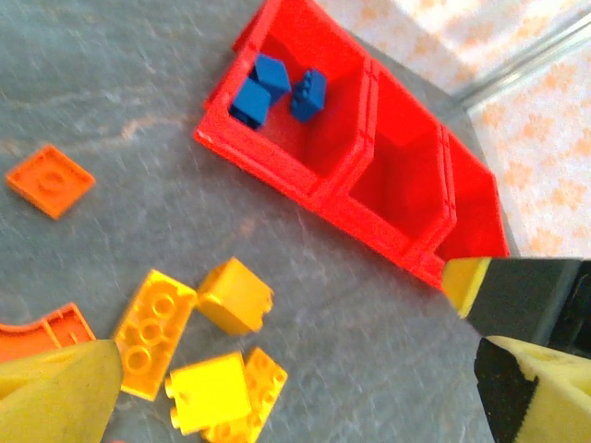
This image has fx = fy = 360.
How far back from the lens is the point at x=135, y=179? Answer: 0.25 m.
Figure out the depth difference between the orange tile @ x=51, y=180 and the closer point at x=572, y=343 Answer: 0.05 m.
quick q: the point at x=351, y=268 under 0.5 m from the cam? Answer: Yes.
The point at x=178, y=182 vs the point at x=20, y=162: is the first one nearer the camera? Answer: No.
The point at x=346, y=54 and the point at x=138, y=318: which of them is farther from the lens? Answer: The point at x=346, y=54.
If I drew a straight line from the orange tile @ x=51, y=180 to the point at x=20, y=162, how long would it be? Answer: 0.02 m.
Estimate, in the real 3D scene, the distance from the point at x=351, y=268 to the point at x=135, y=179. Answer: 0.21 m.
